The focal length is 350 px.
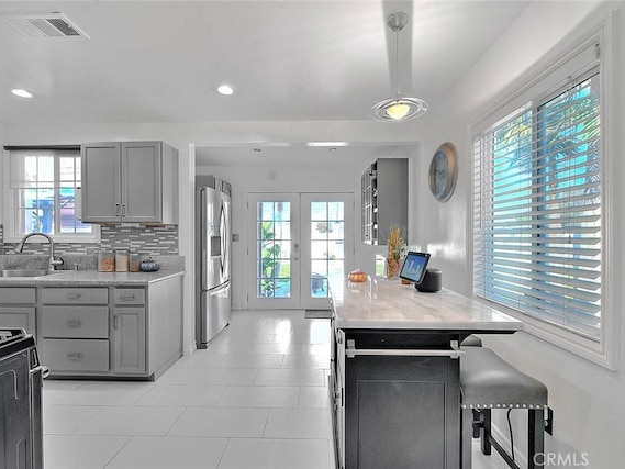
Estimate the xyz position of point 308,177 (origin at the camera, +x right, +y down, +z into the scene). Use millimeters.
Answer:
(-76, -963, 5953)

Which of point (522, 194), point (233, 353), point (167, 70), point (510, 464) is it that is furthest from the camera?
point (233, 353)

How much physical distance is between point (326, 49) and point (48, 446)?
3.00 metres

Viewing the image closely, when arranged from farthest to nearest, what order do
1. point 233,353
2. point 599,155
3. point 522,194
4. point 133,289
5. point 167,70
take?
point 233,353
point 133,289
point 167,70
point 522,194
point 599,155

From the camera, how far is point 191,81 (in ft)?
9.02

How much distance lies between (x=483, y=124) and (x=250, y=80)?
1.73 metres

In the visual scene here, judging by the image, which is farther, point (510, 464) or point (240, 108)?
point (240, 108)

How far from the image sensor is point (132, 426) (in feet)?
7.72

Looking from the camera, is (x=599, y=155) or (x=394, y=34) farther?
(x=394, y=34)

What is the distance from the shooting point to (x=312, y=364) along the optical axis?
3.51 metres

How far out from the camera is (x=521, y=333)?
1.96 meters

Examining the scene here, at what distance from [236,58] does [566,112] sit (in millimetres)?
1951

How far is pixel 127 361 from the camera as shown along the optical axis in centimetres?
303

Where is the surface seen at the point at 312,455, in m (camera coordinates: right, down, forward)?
(0.00, 1.29, 2.06)

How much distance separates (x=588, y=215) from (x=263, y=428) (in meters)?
2.18

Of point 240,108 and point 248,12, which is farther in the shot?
point 240,108

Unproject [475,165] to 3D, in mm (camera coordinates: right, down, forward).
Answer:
(1156, -492, 2521)

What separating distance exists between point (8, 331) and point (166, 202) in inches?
91.8

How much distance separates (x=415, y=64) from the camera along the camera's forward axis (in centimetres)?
248

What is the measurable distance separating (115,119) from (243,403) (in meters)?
3.06

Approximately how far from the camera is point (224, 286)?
15.5ft

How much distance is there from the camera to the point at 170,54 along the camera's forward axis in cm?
233

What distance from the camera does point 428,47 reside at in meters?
2.26
